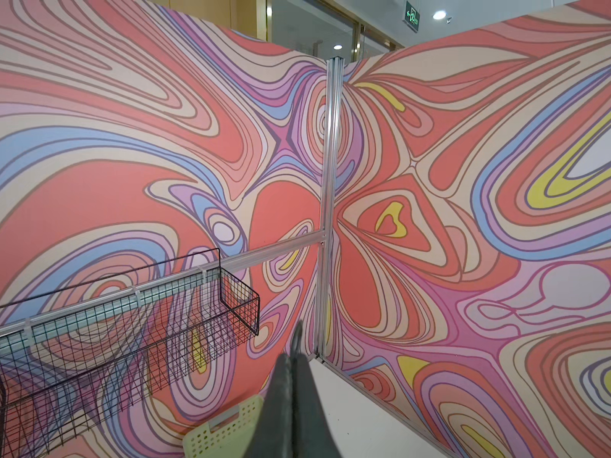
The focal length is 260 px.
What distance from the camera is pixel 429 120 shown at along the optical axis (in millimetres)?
627

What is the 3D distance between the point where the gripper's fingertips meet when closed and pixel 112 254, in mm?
519

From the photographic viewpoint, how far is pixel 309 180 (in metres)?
0.814

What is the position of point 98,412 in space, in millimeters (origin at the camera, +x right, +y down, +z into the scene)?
(-420, 346, 496)

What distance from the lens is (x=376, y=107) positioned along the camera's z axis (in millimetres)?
711

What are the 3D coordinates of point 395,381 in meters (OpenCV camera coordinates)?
(0.279, 0.449, 0.831)

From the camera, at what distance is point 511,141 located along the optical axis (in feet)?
1.761

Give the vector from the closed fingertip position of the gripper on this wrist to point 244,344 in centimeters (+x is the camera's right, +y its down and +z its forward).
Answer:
(-17.5, 27.1, 65.8)

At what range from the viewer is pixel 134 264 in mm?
498

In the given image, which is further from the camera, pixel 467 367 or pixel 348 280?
pixel 348 280

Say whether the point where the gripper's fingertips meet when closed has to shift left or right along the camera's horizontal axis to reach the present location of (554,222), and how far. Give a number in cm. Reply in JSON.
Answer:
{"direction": "right", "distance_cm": 47.9}

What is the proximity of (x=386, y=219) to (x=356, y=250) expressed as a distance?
0.145 meters

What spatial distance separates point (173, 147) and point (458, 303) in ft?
2.438

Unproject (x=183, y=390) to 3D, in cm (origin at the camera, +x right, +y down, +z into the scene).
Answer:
(-30.9, 37.9, 63.0)

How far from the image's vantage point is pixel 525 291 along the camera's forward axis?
569mm

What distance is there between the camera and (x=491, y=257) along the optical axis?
598 millimetres

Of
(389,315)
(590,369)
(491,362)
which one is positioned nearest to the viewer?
(590,369)

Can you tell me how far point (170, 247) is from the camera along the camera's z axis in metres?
0.545

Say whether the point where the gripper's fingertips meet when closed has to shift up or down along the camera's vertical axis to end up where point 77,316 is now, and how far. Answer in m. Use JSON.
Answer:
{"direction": "down", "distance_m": 0.086}

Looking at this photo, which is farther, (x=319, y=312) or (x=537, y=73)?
(x=319, y=312)

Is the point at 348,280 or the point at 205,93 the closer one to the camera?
the point at 205,93

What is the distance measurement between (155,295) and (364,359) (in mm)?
708

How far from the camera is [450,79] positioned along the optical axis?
1.910ft

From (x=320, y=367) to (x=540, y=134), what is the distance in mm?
854

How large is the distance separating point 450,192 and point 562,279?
0.251 metres

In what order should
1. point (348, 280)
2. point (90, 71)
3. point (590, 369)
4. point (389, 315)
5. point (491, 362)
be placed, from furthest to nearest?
point (348, 280), point (389, 315), point (491, 362), point (590, 369), point (90, 71)

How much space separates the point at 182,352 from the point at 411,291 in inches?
24.40
